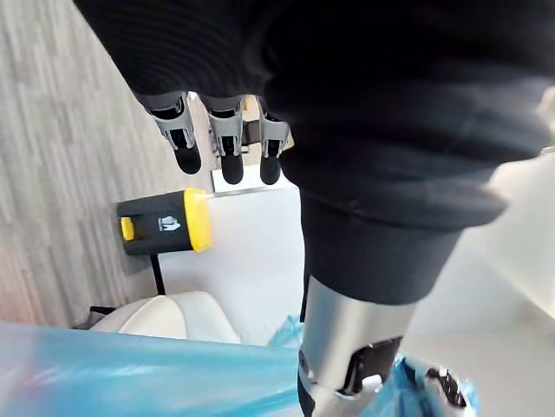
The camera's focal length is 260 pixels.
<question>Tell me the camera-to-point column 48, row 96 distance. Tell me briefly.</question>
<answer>It's about 89.1 cm away.</answer>
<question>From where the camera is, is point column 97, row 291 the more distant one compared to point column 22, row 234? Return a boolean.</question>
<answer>true</answer>
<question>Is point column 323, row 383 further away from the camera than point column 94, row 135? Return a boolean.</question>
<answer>false</answer>
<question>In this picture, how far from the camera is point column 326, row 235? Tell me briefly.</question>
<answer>7.2 cm or so.</answer>
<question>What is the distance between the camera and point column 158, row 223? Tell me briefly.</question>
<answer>About 129.8 cm from the camera.</answer>
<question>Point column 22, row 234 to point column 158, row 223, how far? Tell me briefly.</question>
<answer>About 55.0 cm apart.</answer>
